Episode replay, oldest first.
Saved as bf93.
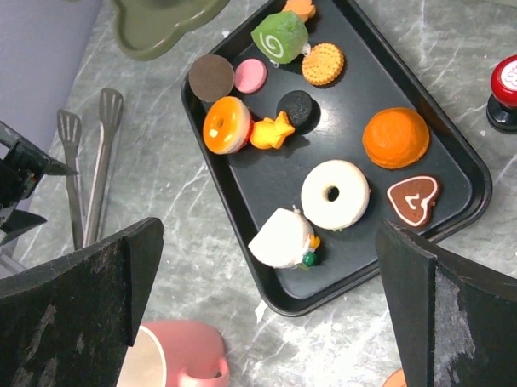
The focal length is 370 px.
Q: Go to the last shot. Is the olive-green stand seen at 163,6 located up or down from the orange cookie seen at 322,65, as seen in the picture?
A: up
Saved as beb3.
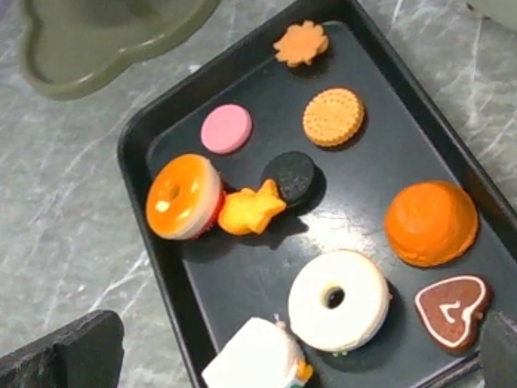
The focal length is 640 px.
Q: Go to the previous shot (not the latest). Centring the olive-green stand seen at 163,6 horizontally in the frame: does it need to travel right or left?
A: right
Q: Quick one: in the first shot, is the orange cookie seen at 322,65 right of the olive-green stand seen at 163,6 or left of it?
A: right
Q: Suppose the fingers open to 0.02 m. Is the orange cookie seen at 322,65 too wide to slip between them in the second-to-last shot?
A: yes
